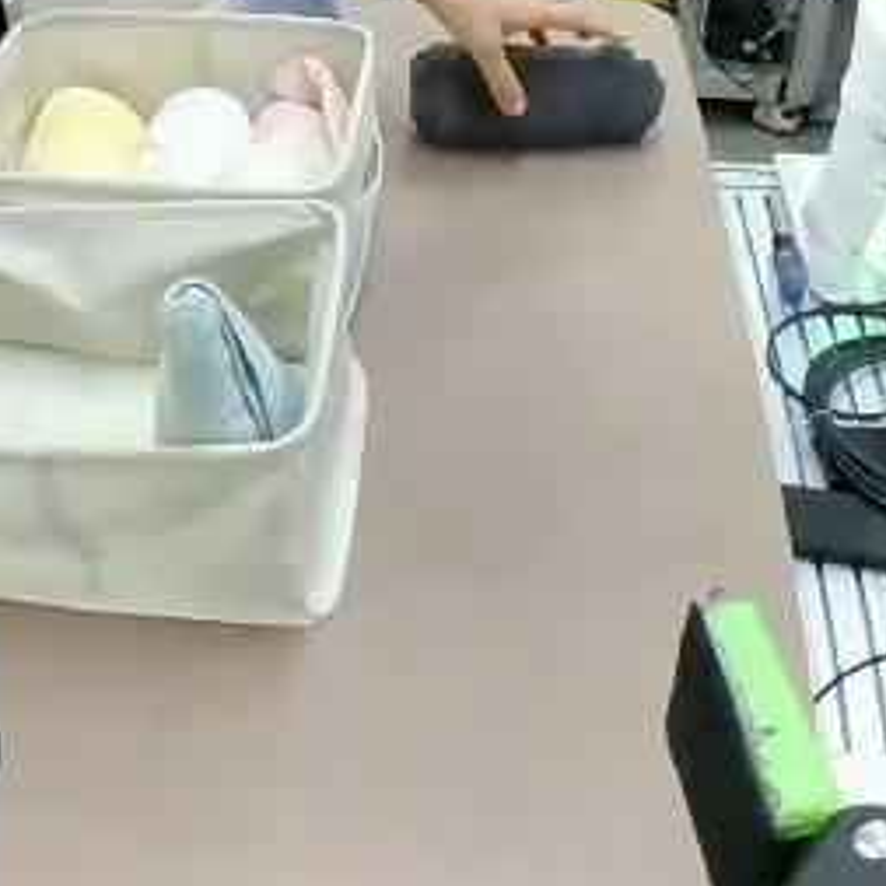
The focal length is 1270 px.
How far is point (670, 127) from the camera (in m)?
1.058
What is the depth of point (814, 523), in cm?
88.5
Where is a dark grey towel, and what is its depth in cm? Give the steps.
Pixel: (597, 99)
Opposite edges: (411, 98), (663, 98)
Span in the image = 663 - 411 = 252 px
Actual span ~ 21.0 cm
Depth = focal length * actual span / span in the image = 1270 * 21.0 / 252 = 105.8 cm
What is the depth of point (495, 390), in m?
0.818
